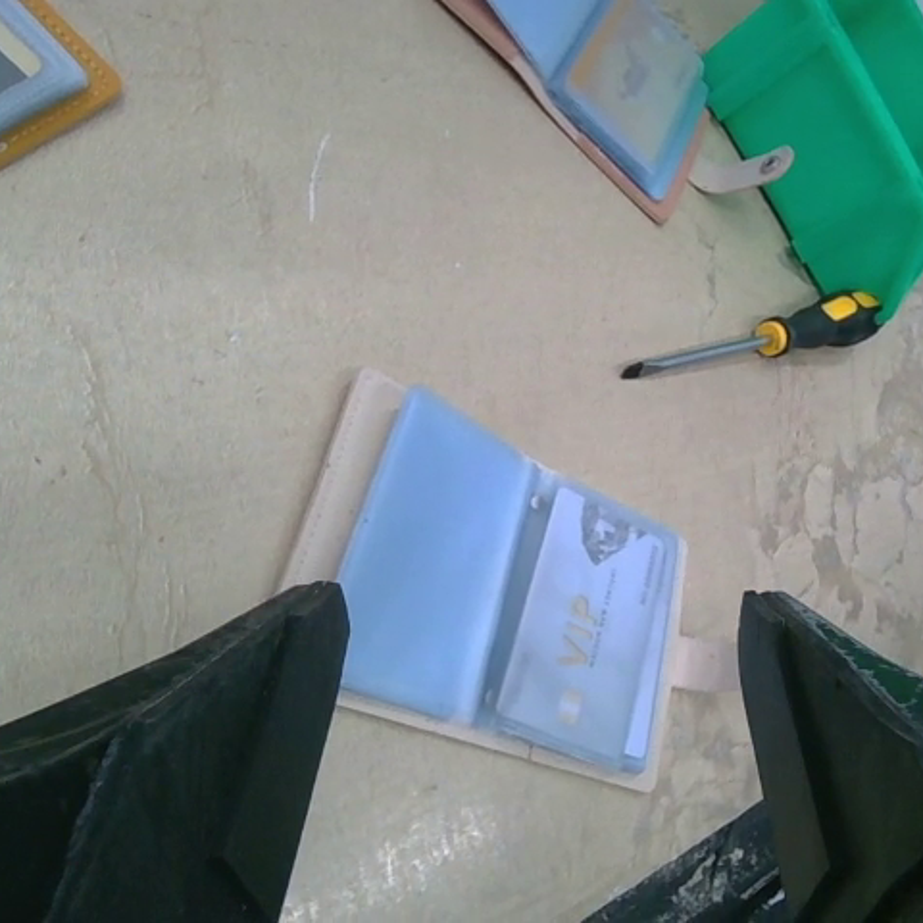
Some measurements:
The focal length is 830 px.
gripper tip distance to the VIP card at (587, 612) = 157 mm
